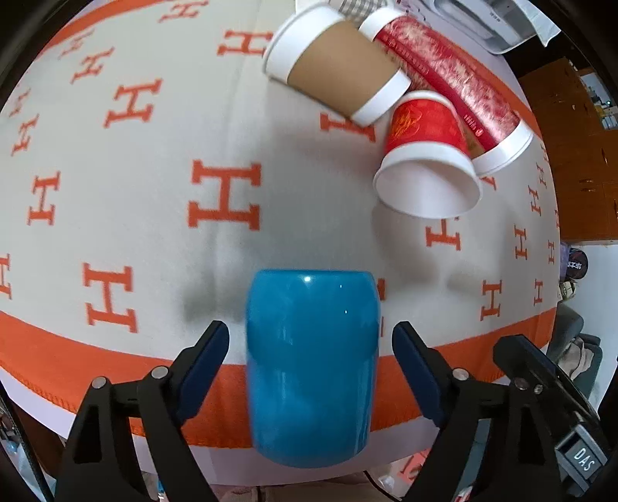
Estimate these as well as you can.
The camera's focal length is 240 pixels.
Question: How far off is the glossy blue ceramic cup at (312, 367) from whoever took this picture in centimeters? Reply in plain English.
Answer: The camera is separated from the glossy blue ceramic cup at (312, 367) by 9.5 cm.

Question: Depth check: is the spot at pixel (397, 248) in front of the spot at pixel (214, 302) from the camera's point of view? True or false?
Answer: False

Question: Can you estimate how far the spot at pixel (363, 254) is from the spot at pixel (214, 302) in centimeters? Reply in plain English.
Answer: From the spot at pixel (214, 302) to the spot at pixel (363, 254) it is 10.6 cm.

Question: quick q: the spot at pixel (370, 386) under 6 cm from the cam? True or false?
Answer: False

Question: What's the depth to the spot at pixel (418, 343) in centimeters? Reply in plain English.
Answer: The depth at the spot at pixel (418, 343) is 9.4 cm.

Question: If you measured from the camera, would the spot at pixel (335, 221) or the spot at pixel (459, 313) be closer? Reply in plain English.
Answer: Between the spot at pixel (335, 221) and the spot at pixel (459, 313), the lens is nearest to the spot at pixel (335, 221).

